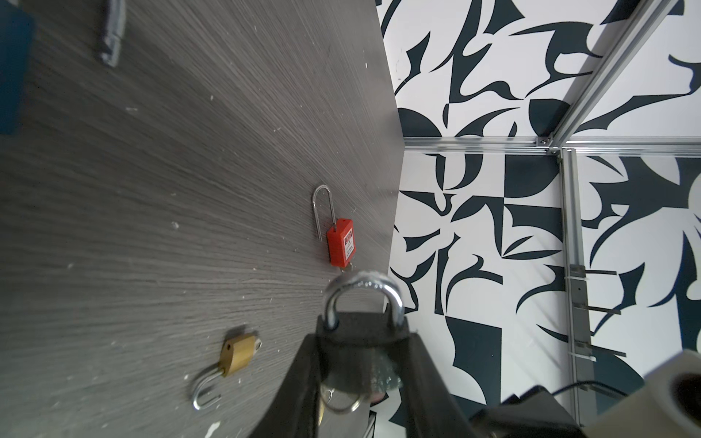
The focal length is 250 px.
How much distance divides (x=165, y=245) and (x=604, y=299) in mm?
821

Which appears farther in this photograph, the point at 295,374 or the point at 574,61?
the point at 574,61

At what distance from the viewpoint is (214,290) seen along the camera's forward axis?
0.509 ft

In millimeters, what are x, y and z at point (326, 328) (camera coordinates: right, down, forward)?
(-11, 39, 85)

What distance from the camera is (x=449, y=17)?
17.86 inches

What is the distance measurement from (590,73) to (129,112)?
0.73m

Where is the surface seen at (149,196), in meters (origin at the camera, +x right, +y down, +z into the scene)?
(-0.101, -0.006, 0.117)

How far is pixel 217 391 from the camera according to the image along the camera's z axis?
0.537 feet

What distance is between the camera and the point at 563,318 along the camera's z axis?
0.58m

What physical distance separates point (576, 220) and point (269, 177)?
0.74m

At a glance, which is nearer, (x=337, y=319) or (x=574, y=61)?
(x=337, y=319)

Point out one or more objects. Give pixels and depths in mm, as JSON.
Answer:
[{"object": "dark padlock", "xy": [360, 326], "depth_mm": 86}]

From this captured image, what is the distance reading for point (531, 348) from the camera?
0.58 m

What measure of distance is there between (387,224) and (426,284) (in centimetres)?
21.5

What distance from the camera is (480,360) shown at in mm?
602

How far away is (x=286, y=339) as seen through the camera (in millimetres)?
235

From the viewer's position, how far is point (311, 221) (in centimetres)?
26.4

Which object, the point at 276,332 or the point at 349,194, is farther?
the point at 349,194
